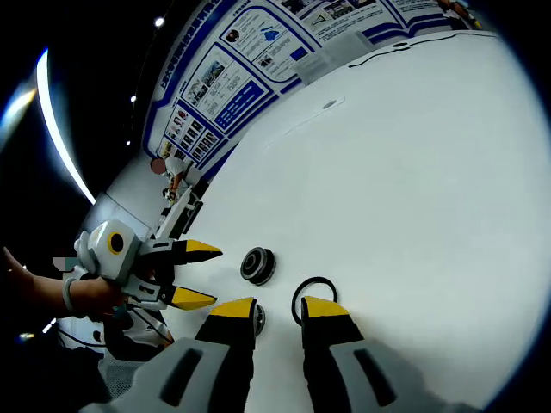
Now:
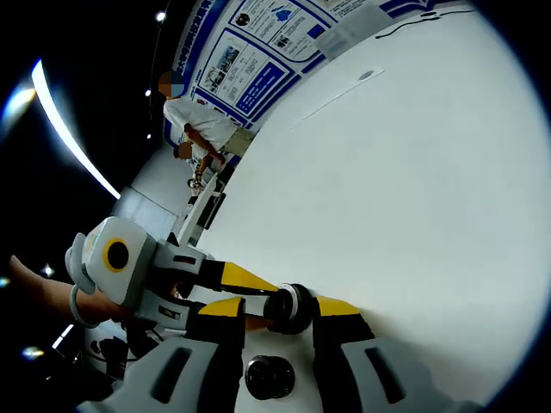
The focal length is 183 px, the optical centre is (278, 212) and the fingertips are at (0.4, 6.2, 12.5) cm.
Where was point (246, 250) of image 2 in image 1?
[228, 251]
